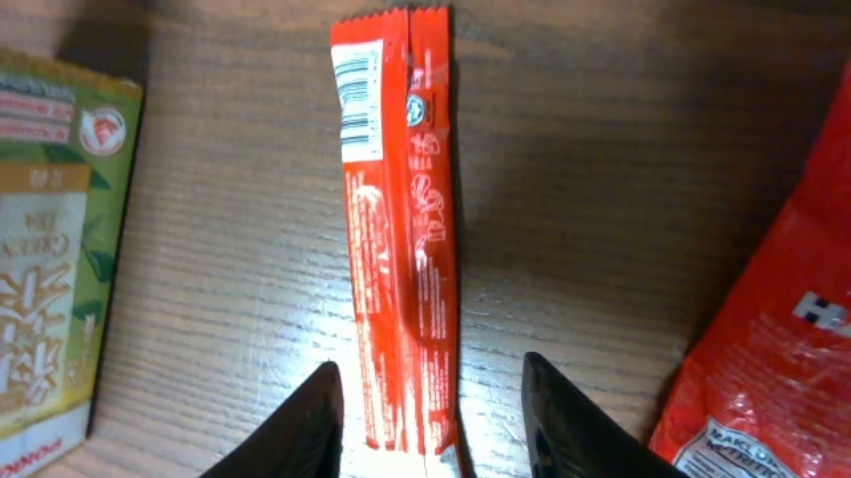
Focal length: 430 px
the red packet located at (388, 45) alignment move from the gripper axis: left: 0.9 centimetres and up: 7.0 centimetres
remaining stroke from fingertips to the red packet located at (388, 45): 5.5 centimetres
